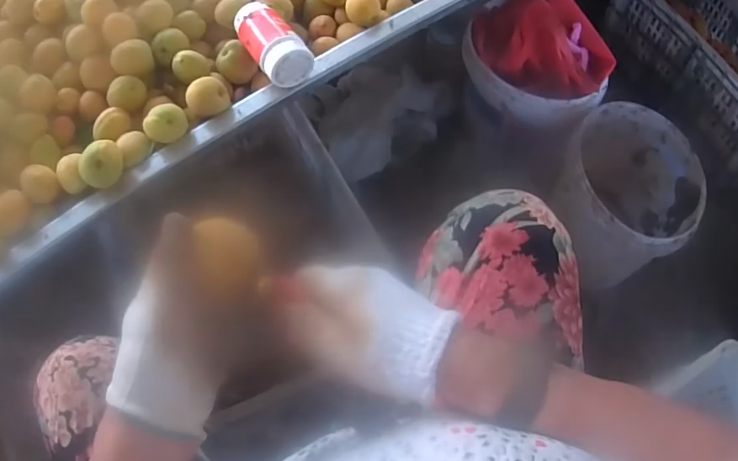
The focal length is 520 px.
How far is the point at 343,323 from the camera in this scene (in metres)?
0.290

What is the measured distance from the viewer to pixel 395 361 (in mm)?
277

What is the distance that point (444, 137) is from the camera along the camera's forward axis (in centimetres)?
103.0

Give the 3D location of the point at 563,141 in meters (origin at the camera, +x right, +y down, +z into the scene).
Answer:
(0.342, -0.149, 0.847)

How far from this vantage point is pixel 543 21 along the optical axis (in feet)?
2.599

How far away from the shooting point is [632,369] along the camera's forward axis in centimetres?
83.8

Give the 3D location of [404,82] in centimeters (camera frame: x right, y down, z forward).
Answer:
(7.5, -28.5, 97.6)

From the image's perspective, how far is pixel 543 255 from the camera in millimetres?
421

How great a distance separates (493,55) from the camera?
894mm

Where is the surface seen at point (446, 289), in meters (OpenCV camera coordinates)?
(0.069, 0.051, 0.450)

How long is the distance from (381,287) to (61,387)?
0.315 m

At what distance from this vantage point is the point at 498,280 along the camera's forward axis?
1.387 feet

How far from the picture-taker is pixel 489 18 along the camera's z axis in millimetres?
877
